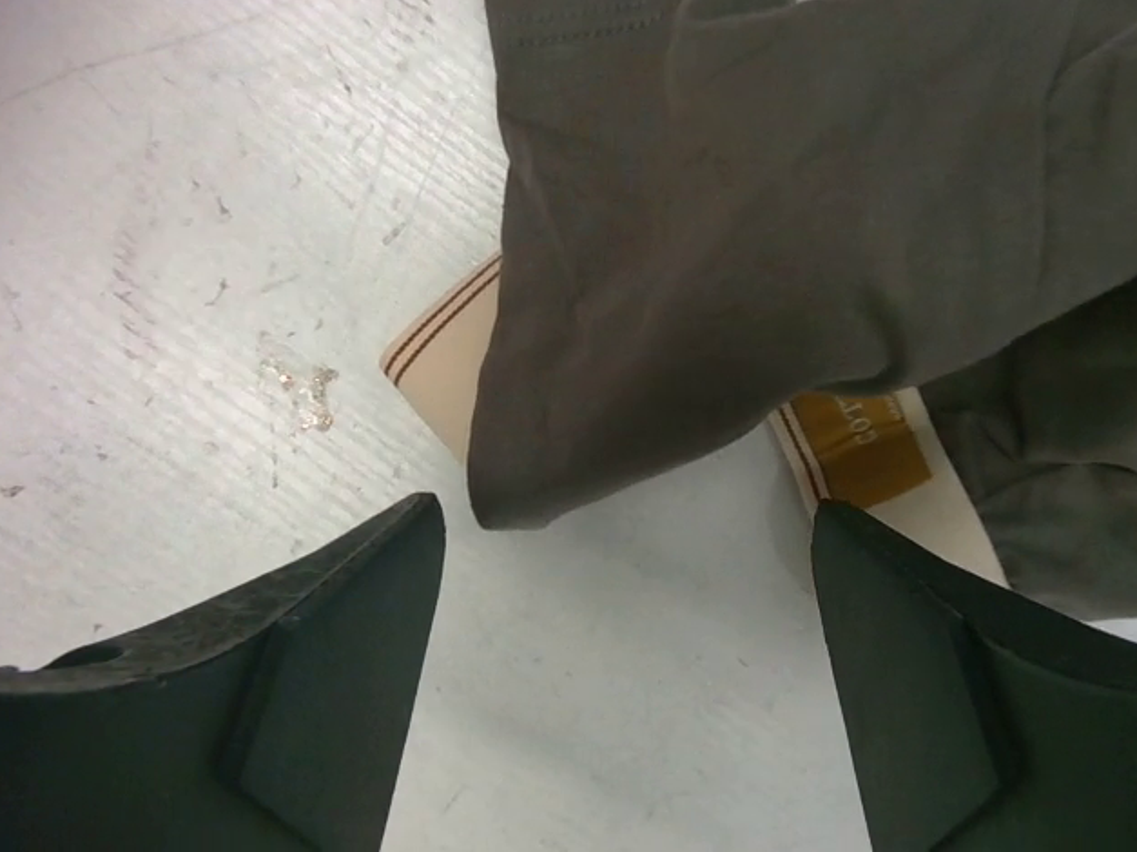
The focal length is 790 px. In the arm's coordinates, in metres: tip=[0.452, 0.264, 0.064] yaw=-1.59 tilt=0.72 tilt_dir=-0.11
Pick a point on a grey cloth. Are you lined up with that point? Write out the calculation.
Grey cloth: pixel (1034, 198)
Spot straight below the gripper: (613, 460)
Offset right in the image ~ 0.059 m
Offset up in the image ~ 0.055 m
Image right, in the arm's axes = (cos(yaw), sin(yaw)) = (cos(-1.59), sin(-1.59)) = (-0.019, -1.000)
Image up, in the arm's axes = (-sin(yaw), cos(yaw)) = (1.000, -0.019)
Move = offset right * image right + offset up * image up = 0.059 * (-0.019, -1.000) + 0.055 * (1.000, -0.019) = (0.054, -0.060) m
Goal = tip + move = (0.452, 0.264) + (0.054, -0.060) = (0.506, 0.204) m
Length of the move = sqrt(0.054**2 + (-0.060)**2) = 0.081 m
Lined up (within 0.02 m)? 0.081 >= 0.02, so no
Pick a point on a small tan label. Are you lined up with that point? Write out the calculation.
Small tan label: pixel (858, 434)
Spot straight below the gripper: (613, 460)
Offset right in the image ~ 0.058 m
Offset up in the image ~ 0.008 m
Image right, in the arm's axes = (cos(yaw), sin(yaw)) = (cos(-1.59), sin(-1.59)) = (-0.019, -1.000)
Image up, in the arm's axes = (-sin(yaw), cos(yaw)) = (1.000, -0.019)
Move = offset right * image right + offset up * image up = 0.058 * (-0.019, -1.000) + 0.008 * (1.000, -0.019) = (0.007, -0.058) m
Goal = tip + move = (0.452, 0.264) + (0.007, -0.058) = (0.459, 0.206) m
Length of the move = sqrt(0.007**2 + (-0.058)**2) = 0.058 m
Lined up (within 0.02 m)? 0.058 >= 0.02, so no
